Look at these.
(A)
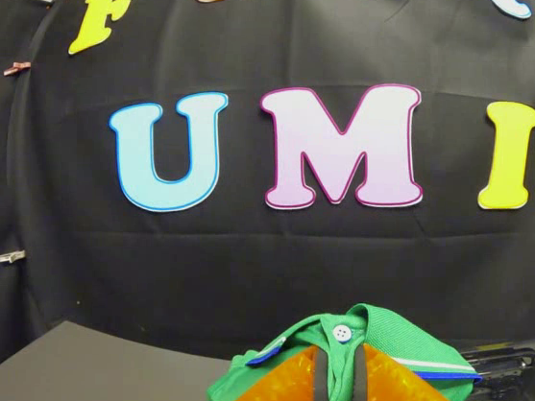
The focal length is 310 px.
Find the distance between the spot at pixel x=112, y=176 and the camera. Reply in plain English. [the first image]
Looking through the camera, the spot at pixel x=112, y=176 is about 31.1 inches away.
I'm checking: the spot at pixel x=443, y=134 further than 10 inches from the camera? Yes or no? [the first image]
yes
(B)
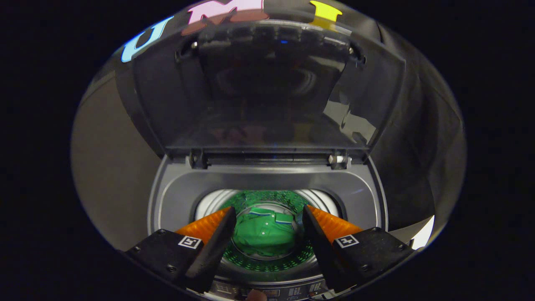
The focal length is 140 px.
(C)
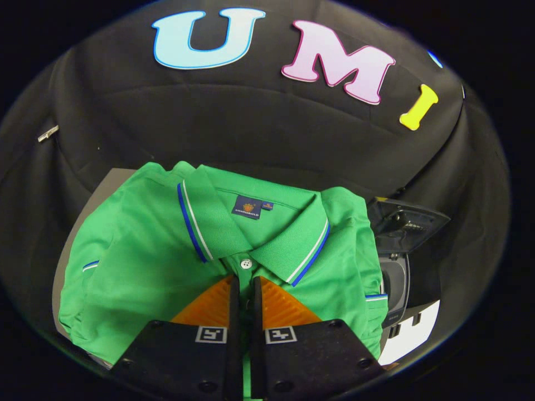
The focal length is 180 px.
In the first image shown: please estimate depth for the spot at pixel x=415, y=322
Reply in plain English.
Looking through the camera, the spot at pixel x=415, y=322 is about 27.2 inches away.
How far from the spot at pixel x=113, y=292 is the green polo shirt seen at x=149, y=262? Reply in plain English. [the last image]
The green polo shirt seen at x=149, y=262 and the spot at pixel x=113, y=292 are 2.1 inches apart.
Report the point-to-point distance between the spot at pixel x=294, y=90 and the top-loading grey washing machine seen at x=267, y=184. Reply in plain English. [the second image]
The distance separating the spot at pixel x=294, y=90 and the top-loading grey washing machine seen at x=267, y=184 is roughly 6.3 inches.
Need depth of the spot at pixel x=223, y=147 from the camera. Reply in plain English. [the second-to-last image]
From the lens, the spot at pixel x=223, y=147 is about 7.6 inches away.
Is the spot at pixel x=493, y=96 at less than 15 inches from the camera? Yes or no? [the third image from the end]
no
